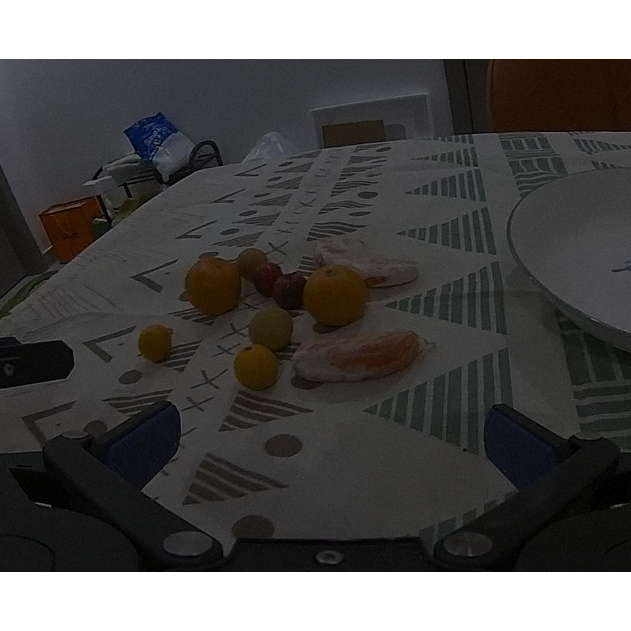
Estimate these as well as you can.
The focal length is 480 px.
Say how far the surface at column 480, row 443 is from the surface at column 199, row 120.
2.016 m
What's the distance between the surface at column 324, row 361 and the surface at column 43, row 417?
0.197 m
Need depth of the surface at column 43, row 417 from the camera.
0.280 m
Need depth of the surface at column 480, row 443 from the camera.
0.197 m
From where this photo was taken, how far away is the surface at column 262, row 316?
0.284 m
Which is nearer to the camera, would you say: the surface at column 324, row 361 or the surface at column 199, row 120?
the surface at column 324, row 361
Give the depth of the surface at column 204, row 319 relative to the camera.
0.336 m
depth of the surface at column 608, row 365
0.208 m
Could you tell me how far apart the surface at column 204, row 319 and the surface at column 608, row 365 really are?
0.262 m
